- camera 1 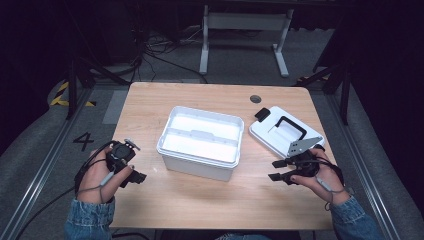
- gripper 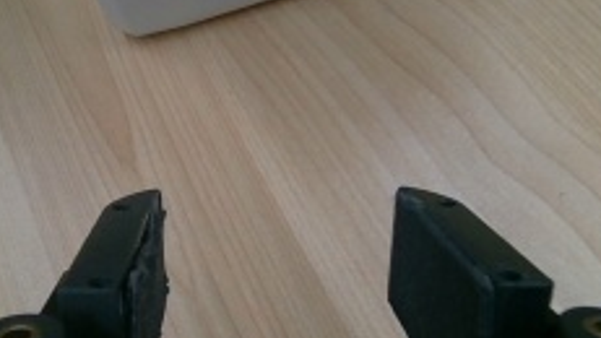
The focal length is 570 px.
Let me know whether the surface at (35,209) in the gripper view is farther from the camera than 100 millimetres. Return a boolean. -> True
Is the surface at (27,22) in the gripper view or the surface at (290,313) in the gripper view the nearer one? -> The surface at (290,313) in the gripper view.
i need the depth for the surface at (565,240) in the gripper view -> 182 millimetres.
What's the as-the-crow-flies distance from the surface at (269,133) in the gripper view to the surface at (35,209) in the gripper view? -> 86 millimetres.
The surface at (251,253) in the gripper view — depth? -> 181 millimetres.
